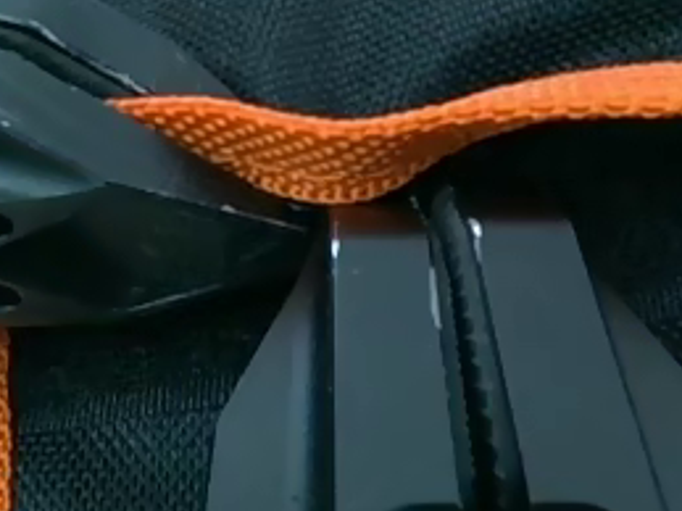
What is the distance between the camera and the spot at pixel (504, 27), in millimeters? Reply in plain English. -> Along the camera's viewing axis, the spot at pixel (504, 27) is 99 mm out.
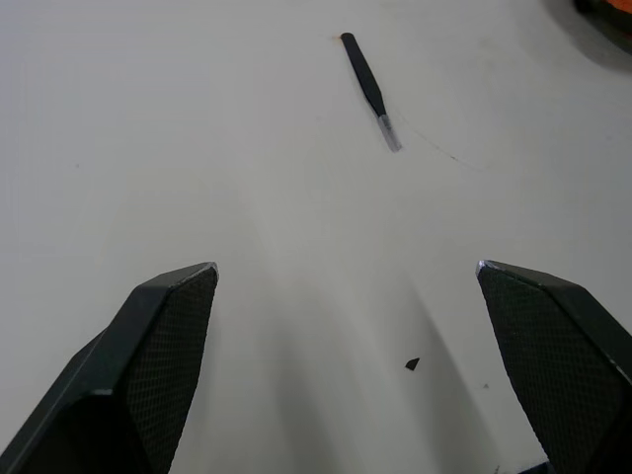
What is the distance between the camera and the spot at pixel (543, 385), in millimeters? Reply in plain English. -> Along the camera's viewing axis, the spot at pixel (543, 385) is 72 mm out.
